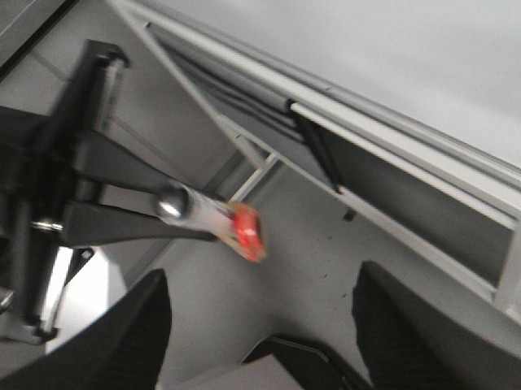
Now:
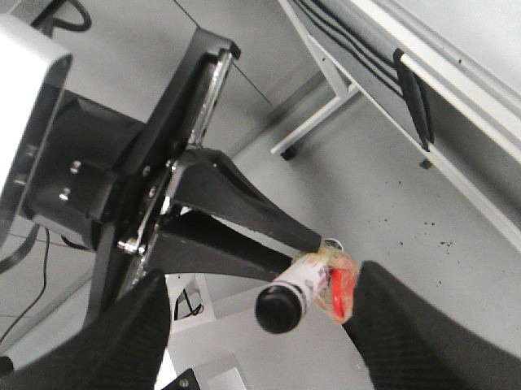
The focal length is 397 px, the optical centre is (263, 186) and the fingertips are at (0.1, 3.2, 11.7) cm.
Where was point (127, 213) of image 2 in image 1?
[41, 194]
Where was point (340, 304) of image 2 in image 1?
[245, 236]
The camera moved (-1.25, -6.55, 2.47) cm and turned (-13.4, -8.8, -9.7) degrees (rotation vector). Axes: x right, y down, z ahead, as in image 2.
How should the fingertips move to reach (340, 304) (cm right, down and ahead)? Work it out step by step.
Same point in image 1: (245, 236)
Lens distortion: small
With the camera's turn undone = (245, 236) rotated by (13.4, 8.8, 9.7) degrees = (306, 144)
Parallax in y = 144 - 304 = -160 px
Pixels from centre = 144 - 186 = -42 px
Depth = (focal length * move down - pixels from centre * move ahead) / parallax = (397 * (-6.55) - (-42) * 2.47) / (-160) = (-2600.35 - (-103.74)) / (-160) = -2496.61 / (-160) = 15.6 cm
Right of the camera = (x - centre x) * depth / focal length = (340 - 263) * 15.6 / 397 = 3.0 cm
Down from the camera = (y - centre y) * depth / focal length = (304 - 186) * 15.6 / 397 = 4.6 cm
Offset = (right, down, depth) - fingertips = (3.0, 4.6, 15.6) - (0.1, 3.2, 11.7) = (2.9, 1.4, 3.9) cm
If I closed now, would that point be between the fingertips? no
